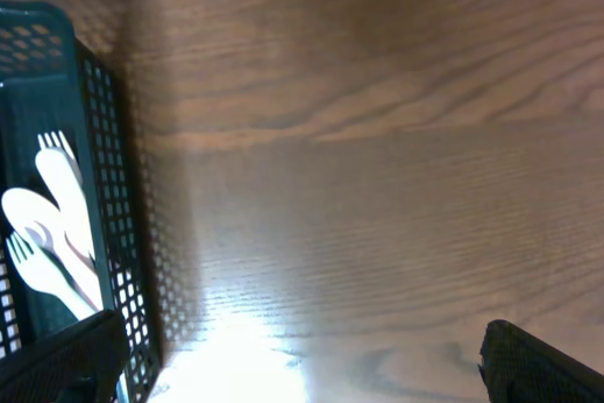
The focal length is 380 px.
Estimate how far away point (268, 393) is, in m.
0.323
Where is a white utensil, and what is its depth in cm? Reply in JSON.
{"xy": [40, 273], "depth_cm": 28.6}
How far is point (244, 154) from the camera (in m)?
0.311
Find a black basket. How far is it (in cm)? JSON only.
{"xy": [23, 85], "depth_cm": 30.2}
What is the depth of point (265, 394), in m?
0.323
